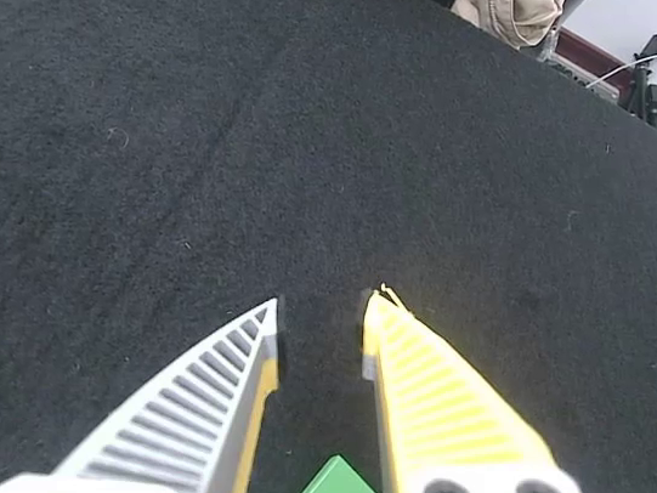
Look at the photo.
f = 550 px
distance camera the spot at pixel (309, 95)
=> About 26.9 cm
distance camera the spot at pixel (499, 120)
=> About 30.7 cm
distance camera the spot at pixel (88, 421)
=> About 17.7 cm
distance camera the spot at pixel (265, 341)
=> About 12.0 cm
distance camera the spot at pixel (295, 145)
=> About 25.2 cm
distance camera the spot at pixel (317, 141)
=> About 25.8 cm
